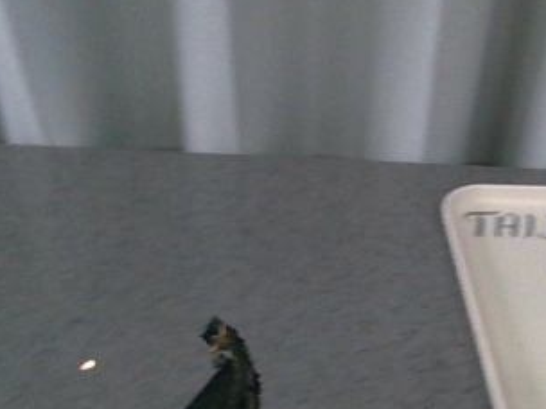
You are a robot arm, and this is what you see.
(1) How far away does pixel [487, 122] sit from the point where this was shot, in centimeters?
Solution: 56.4 cm or so.
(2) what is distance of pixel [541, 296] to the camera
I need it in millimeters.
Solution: Close to 444 mm.
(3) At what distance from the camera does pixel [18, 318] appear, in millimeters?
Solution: Close to 425 mm.
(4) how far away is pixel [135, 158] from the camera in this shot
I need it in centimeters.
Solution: 59.5 cm, roughly.
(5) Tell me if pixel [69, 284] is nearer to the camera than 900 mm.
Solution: Yes.
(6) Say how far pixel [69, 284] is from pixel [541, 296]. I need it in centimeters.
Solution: Straight line: 29.7 cm.
